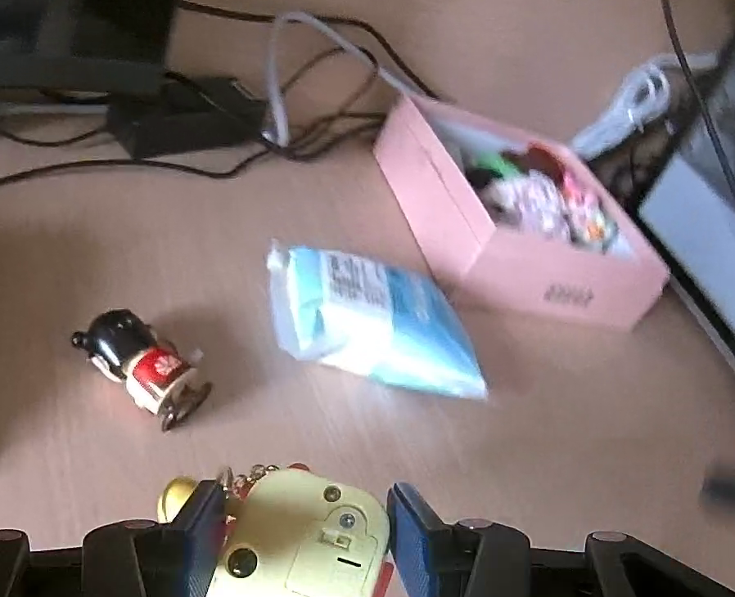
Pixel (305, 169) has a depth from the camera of forty-eight centimetres.
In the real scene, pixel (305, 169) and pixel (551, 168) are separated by twenty-two centimetres, point to point.
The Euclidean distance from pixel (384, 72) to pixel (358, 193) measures eleven centimetres.
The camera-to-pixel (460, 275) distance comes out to forty-one centimetres.
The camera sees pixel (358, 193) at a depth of forty-eight centimetres.
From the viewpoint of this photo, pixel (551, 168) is fifty-two centimetres away.
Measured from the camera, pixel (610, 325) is forty-nine centimetres away.
